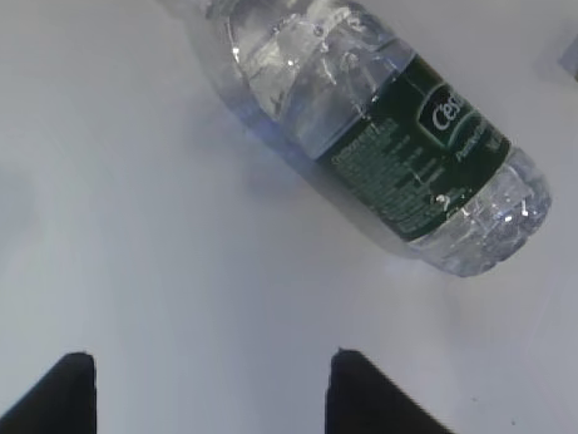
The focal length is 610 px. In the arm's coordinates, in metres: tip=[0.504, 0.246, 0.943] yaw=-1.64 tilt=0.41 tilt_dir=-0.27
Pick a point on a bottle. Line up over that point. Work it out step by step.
Bottle: at (326, 69)
Going straight down, the gripper lands at: (175, 314)
Error right in the picture ≈ 0.057 m
Error up in the picture ≈ 0.101 m
Picture right, in the arm's axes = (cos(yaw), sin(yaw)) = (cos(-1.64), sin(-1.64)) = (-0.069, -0.998)
Picture up, in the arm's axes = (-sin(yaw), cos(yaw)) = (0.998, -0.069)
Move = error right * picture right + error up * picture up = 0.057 * (-0.069, -0.998) + 0.101 * (0.998, -0.069) = (0.097, -0.064) m
Target = tip + move = (0.504, 0.246) + (0.097, -0.064) = (0.601, 0.182) m
Length of the move = sqrt(0.097^2 + (-0.064)^2) = 0.116 m
Lined up before the move (within 0.02 m)? 0.116 >= 0.02, so no
